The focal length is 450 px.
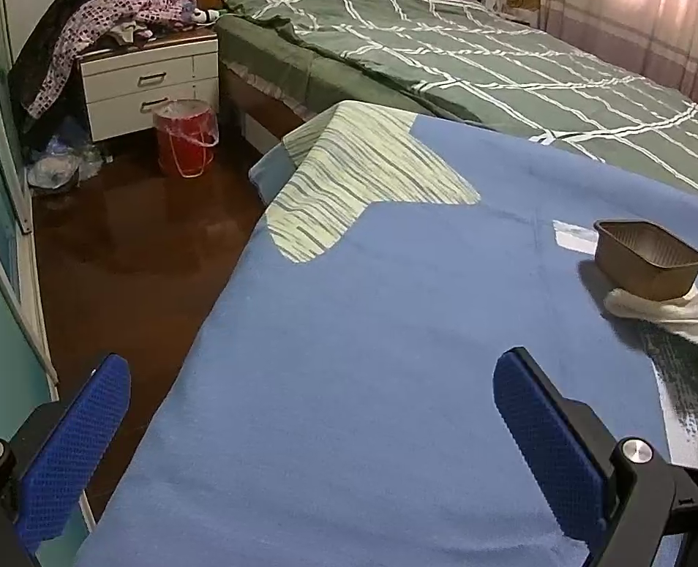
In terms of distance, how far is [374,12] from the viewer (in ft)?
5.62

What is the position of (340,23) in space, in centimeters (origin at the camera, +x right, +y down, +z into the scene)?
(-1.5, -98.4, 151.5)

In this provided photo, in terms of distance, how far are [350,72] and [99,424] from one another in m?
1.26

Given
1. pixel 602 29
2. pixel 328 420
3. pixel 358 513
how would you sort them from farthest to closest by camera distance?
pixel 602 29, pixel 328 420, pixel 358 513

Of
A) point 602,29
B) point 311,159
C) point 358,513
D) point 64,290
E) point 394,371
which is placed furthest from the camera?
point 602,29

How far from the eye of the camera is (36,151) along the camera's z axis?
1.44 meters

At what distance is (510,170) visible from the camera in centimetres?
32.3

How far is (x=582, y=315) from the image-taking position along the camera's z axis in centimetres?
23.2

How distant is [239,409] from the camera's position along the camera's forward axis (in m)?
0.17

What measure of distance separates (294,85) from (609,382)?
1332mm

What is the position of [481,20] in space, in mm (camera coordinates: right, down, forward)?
(757, -1396, 2077)

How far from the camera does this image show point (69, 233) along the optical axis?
135.3 cm

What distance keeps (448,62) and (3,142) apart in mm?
1447

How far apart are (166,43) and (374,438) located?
1.75 meters

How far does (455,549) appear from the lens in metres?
0.14

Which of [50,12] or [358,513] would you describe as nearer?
[358,513]

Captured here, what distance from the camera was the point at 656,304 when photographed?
0.727 feet

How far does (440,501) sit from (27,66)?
1.97 meters

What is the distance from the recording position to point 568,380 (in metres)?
0.20

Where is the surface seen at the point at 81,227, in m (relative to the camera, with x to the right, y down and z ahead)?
(-0.940, -0.181, 1.381)

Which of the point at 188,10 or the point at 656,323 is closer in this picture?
the point at 656,323

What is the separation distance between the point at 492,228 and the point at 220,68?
1757mm

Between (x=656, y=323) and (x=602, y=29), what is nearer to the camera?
(x=656, y=323)
